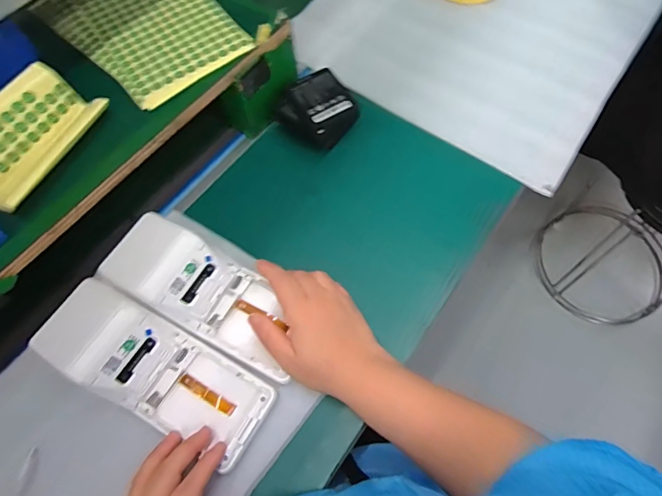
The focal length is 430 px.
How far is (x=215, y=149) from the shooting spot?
0.534m

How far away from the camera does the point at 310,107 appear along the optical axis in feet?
1.577

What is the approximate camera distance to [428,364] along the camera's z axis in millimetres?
1044

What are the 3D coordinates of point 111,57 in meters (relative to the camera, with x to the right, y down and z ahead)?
(-0.222, -0.194, 0.457)

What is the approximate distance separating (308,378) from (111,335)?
0.173 meters

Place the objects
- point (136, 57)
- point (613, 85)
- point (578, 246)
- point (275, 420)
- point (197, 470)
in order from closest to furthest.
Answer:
1. point (197, 470)
2. point (275, 420)
3. point (136, 57)
4. point (613, 85)
5. point (578, 246)

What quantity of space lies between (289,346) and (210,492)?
14.0 cm

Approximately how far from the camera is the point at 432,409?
0.350m

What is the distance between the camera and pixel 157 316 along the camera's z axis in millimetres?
401

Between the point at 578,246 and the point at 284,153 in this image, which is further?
the point at 578,246

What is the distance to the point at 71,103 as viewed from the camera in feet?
1.388

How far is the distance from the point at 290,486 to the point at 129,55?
0.444 meters

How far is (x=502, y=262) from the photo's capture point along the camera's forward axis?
1.173 m

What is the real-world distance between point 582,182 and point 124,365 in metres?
1.125

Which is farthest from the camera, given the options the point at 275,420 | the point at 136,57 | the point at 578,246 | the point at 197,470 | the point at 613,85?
the point at 578,246

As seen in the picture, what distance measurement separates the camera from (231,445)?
0.373 metres

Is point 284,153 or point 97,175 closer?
point 97,175

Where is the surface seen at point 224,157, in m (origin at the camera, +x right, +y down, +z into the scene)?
(-0.127, -0.109, 0.531)

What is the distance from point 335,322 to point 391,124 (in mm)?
270

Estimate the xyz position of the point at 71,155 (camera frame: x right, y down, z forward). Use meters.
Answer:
(-0.229, -0.082, 0.402)

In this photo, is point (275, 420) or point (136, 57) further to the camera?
point (136, 57)

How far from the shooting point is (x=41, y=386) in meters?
0.415

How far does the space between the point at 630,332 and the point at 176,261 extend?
1.252 metres
